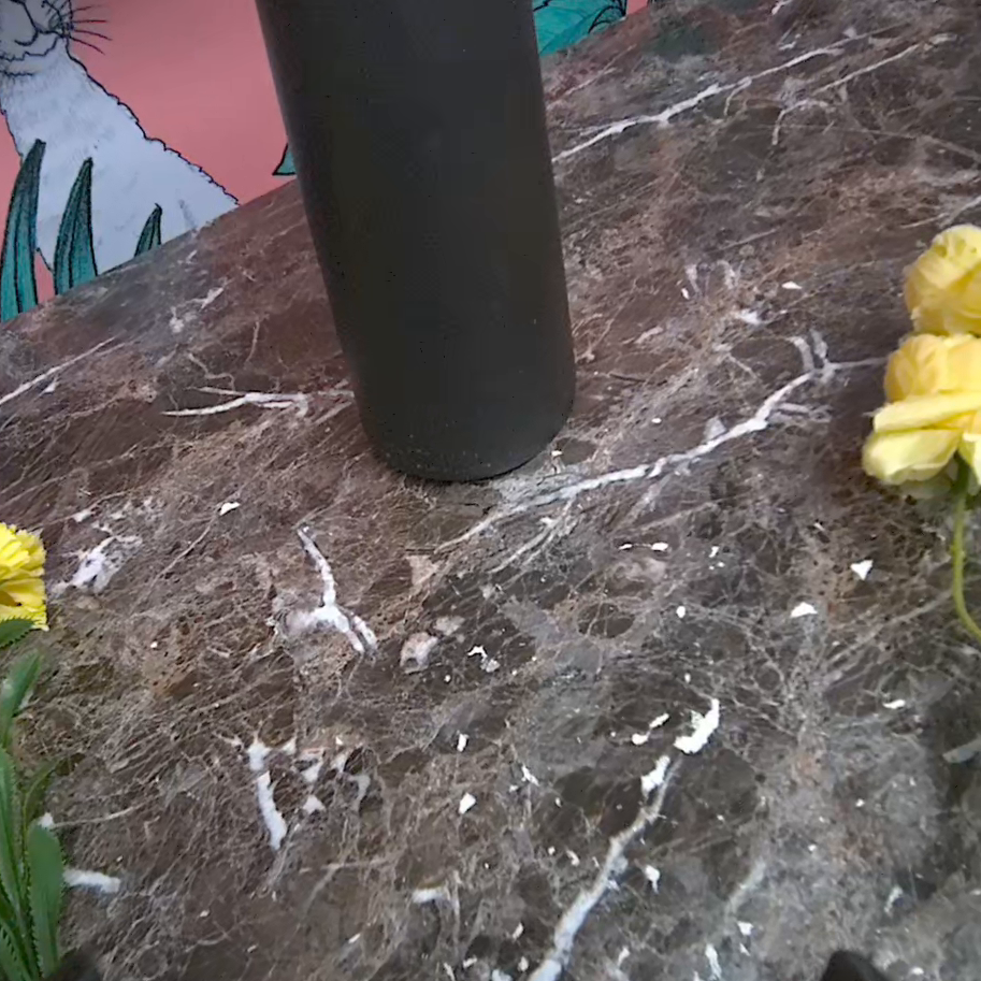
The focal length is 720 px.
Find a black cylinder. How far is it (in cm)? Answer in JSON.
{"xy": [399, 40], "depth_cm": 19.7}
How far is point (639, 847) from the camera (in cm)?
21.8
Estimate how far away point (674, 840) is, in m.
0.217
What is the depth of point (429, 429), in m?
0.288
